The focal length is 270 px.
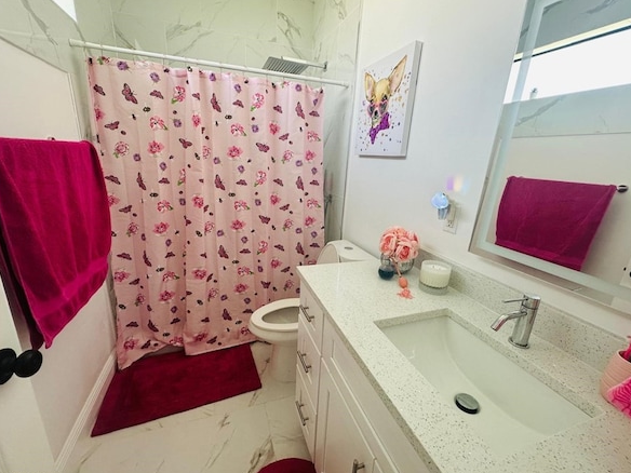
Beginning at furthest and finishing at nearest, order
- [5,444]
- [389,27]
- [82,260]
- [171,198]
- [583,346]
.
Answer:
[171,198]
[389,27]
[82,260]
[583,346]
[5,444]

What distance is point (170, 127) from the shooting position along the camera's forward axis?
1.58m

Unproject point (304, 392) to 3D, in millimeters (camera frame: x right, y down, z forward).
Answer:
(-51, 706, 1201)

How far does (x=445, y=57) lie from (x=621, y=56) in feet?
1.83

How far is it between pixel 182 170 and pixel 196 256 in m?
0.55

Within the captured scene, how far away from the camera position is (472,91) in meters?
0.94

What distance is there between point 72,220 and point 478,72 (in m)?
1.56

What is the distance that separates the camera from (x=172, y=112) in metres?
1.56

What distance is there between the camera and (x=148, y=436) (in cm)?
134

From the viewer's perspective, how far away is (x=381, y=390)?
584 millimetres

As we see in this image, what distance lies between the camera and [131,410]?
1460 millimetres

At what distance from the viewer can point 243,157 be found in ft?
5.65

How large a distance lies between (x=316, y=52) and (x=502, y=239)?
2.14m

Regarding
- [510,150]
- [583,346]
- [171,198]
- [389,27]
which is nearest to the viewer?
[583,346]

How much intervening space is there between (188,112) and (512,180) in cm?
163

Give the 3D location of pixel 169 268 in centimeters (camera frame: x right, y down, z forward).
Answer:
(-96, 21, 177)

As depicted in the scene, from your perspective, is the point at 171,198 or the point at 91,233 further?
the point at 171,198

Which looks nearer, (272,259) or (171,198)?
(171,198)

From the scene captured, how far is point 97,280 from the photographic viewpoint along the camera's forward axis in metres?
1.17

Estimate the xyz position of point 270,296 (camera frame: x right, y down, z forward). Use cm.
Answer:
(-34, 46, 204)

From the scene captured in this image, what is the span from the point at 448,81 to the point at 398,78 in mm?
305

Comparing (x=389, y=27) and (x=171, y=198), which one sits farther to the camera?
(x=171, y=198)

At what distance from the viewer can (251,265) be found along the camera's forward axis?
6.32 ft
